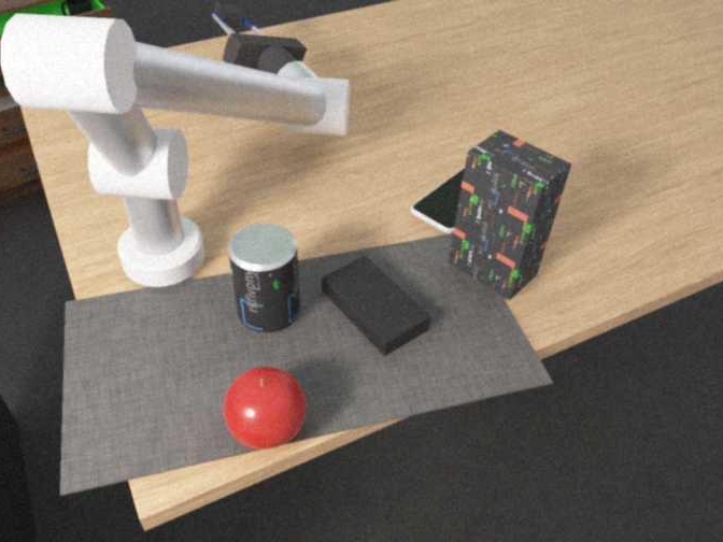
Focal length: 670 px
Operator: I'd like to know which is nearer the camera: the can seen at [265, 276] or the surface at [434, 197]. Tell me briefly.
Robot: Closer: the can seen at [265, 276]
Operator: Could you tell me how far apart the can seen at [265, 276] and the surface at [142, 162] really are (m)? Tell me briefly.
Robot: ~0.174 meters
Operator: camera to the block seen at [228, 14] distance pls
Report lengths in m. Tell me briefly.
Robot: Estimated at 1.058 meters.
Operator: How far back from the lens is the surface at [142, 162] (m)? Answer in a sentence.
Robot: It's about 0.692 meters away.
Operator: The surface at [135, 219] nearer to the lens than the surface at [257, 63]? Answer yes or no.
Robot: Yes
